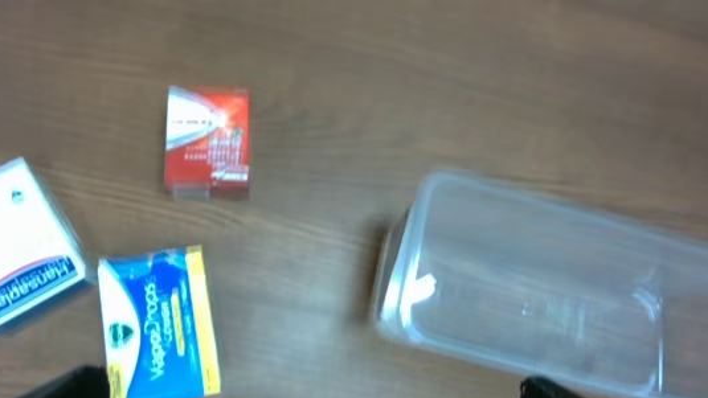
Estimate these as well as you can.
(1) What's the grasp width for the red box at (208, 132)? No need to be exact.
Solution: Probably around 7 cm.
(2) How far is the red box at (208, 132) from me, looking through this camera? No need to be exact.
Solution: It's roughly 38 cm from the lens.
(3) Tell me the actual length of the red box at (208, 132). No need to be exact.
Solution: Estimated 10 cm.
